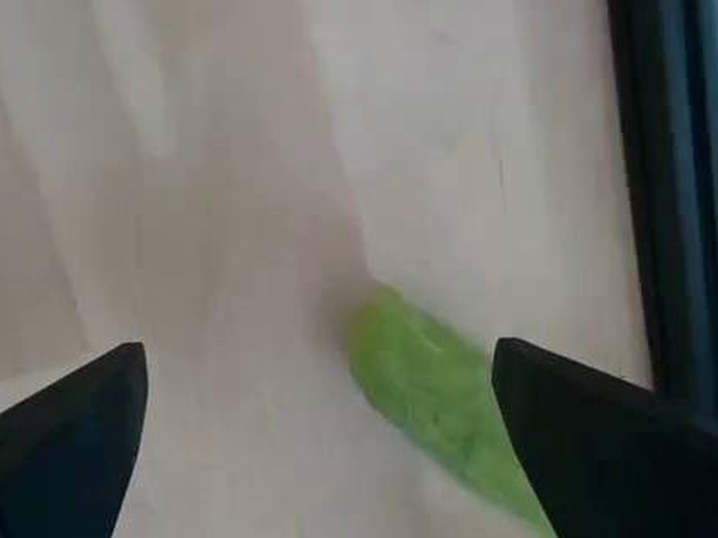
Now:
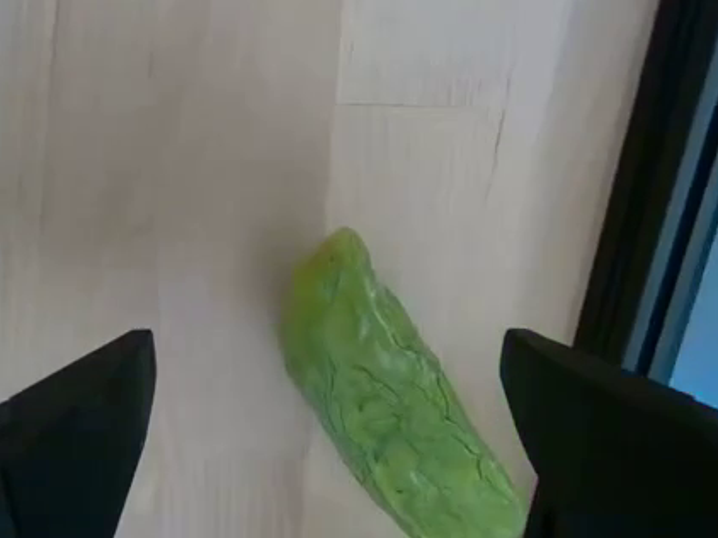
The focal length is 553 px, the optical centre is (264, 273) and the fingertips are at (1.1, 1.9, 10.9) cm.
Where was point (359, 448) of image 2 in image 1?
[449, 453]
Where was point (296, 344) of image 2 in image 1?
[369, 381]
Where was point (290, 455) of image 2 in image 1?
[399, 470]
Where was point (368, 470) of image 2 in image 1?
[462, 469]
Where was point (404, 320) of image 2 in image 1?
[455, 341]
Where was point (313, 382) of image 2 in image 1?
[393, 408]
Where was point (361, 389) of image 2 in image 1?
[431, 405]
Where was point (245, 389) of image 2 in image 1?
[343, 424]
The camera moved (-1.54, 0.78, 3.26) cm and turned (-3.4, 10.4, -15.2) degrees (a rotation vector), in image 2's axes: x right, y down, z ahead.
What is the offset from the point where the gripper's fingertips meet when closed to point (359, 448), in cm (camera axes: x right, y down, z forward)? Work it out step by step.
Same point in image 1: (449, 453)
Lens distortion: small
Corrected for the turn = (449, 453) rotated by (3.4, -10.4, 15.2) degrees = (296, 439)
Disparity in x = 296 - 359 = -63 px
Pixels from centre = 296 - 264 = 32 px
Depth = (focal length * move right - pixels from centre * move ahead) / disparity = (553 * (-1.54) - 32 * 3.26) / (-63) = (-851.62 - 104.32) / (-63) = -955.94 / (-63) = 15.2 cm
Right of the camera = (x - centre x) * depth / focal length = (359 - 264) * 15.2 / 553 = 2.6 cm
Down from the camera = (y - centre y) * depth / focal length = (448 - 273) * 15.2 / 553 = 4.8 cm
Offset = (right, down, depth) - fingertips = (2.6, 4.8, 15.2) - (1.1, 1.9, 10.9) = (1.5, 2.9, 4.3) cm
If I closed now, would that point be between the fingertips? no
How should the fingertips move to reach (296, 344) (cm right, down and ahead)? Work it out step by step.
Same point in image 1: (369, 381)
Lens distortion: small
Corrected for the turn = (369, 381) rotated by (3.4, -10.4, 15.2) degrees = (241, 356)
Disparity in x = 241 - 296 = -55 px
Pixels from centre = 241 - 264 = -23 px
Depth = (focal length * move right - pixels from centre * move ahead) / disparity = (553 * (-1.54) - (-23) * 3.26) / (-55) = (-851.62 - (-74.98)) / (-55) = -776.64 / (-55) = 14.1 cm
Right of the camera = (x - centre x) * depth / focal length = (296 - 264) * 14.1 / 553 = 0.8 cm
Down from the camera = (y - centre y) * depth / focal length = (344 - 273) * 14.1 / 553 = 1.8 cm
Offset = (right, down, depth) - fingertips = (0.8, 1.8, 14.1) - (1.1, 1.9, 10.9) = (-0.3, -0.1, 3.2) cm
If I closed now, would that point be between the fingertips? no
